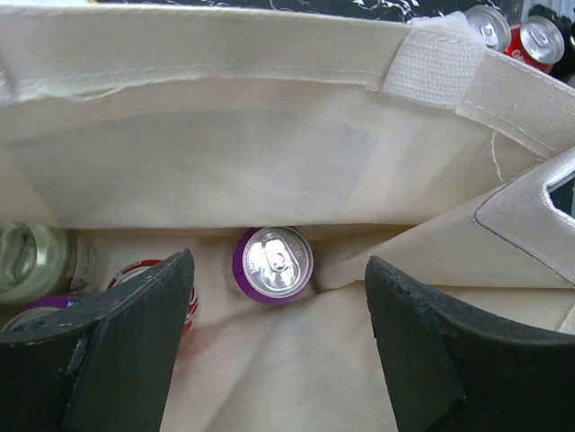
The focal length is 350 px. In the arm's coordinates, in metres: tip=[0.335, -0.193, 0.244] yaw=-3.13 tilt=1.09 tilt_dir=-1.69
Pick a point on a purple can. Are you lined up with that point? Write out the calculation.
Purple can: at (272, 260)
Where the gripper would land, going straight down: (242, 274)
Error right in the image ≈ 0.022 m
Error up in the image ≈ 0.011 m
Image right, in the arm's axes = (cos(yaw), sin(yaw)) = (cos(-3.13), sin(-3.13)) = (-1.000, -0.012)
Image up, in the arm's axes = (-sin(yaw), cos(yaw)) = (0.012, -1.000)
Move = error right × image right + error up × image up = 0.022 × (-1.000, -0.012) + 0.011 × (0.012, -1.000) = (-0.022, -0.011) m
New position = tip + move = (0.335, -0.193) + (-0.022, -0.011) = (0.313, -0.204) m
Distance to move = √((-0.022)² + (-0.011)²) = 0.025 m
Lined up (within 0.02 m)? 0.025 ≥ 0.02, so no
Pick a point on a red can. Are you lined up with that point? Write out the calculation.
Red can: at (537, 45)
Where the gripper would land, going straight down: (242, 274)
Error right in the image ≈ 0.298 m
Error up in the image ≈ 0.238 m
Image right, in the arm's axes = (cos(yaw), sin(yaw)) = (cos(-3.13), sin(-3.13)) = (-1.000, -0.012)
Image up, in the arm's axes = (-sin(yaw), cos(yaw)) = (0.012, -1.000)
Move = error right × image right + error up × image up = 0.298 × (-1.000, -0.012) + 0.238 × (0.012, -1.000) = (-0.295, -0.242) m
New position = tip + move = (0.335, -0.193) + (-0.295, -0.242) = (0.040, -0.435) m
Distance to move = √((-0.295)² + (-0.242)²) = 0.382 m
Lined up (within 0.02 m)? 0.382 ≥ 0.02, so no
